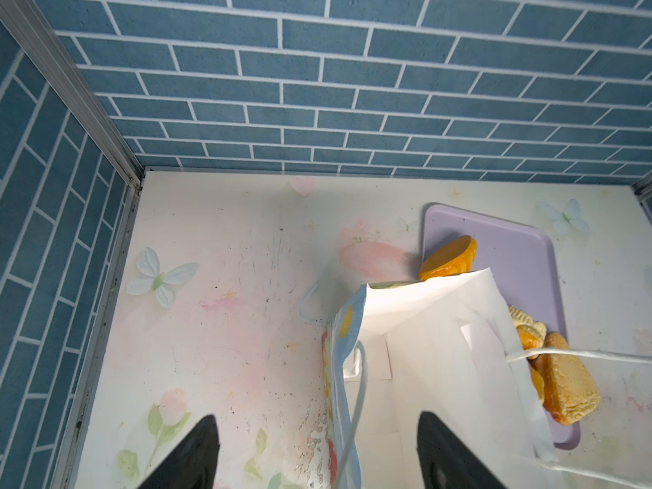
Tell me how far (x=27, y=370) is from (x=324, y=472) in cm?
42.8

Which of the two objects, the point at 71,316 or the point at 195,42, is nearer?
the point at 195,42

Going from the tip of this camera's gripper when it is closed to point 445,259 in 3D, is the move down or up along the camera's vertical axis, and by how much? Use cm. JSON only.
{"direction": "up", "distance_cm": 3.1}

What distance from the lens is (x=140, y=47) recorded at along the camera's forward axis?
39.4 cm

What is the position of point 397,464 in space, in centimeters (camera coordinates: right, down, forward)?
(10.7, 30.8, 39.2)

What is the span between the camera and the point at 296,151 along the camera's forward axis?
56.3 cm

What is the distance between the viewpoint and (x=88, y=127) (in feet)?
1.52

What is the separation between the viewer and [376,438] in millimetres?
403

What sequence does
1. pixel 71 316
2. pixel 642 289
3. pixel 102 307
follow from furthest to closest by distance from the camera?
pixel 642 289 > pixel 102 307 > pixel 71 316

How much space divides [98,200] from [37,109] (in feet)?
0.52

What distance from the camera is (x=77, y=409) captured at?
0.42 metres

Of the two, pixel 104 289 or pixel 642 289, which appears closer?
pixel 104 289

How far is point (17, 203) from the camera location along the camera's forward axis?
344 millimetres

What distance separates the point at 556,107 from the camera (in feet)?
1.71

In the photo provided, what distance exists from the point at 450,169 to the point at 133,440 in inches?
29.35

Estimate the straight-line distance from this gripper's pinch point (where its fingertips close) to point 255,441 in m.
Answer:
0.38

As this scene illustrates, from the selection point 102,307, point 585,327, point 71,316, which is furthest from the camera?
point 585,327

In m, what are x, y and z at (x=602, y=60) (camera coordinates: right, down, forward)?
(0.419, -0.259, 0.457)

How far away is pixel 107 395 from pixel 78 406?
91 mm

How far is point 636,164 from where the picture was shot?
0.66 metres

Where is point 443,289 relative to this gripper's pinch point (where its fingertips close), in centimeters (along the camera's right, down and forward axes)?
(11.7, -1.6, 17.8)

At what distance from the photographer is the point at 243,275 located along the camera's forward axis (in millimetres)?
495

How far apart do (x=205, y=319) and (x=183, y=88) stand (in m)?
0.35

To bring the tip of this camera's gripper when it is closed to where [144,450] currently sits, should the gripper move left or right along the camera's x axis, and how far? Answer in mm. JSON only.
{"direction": "left", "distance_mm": 256}

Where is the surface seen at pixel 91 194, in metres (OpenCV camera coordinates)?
(-0.415, -0.082, 0.480)

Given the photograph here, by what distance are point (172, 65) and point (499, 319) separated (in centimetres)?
51.3

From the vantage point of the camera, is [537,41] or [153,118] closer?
[537,41]
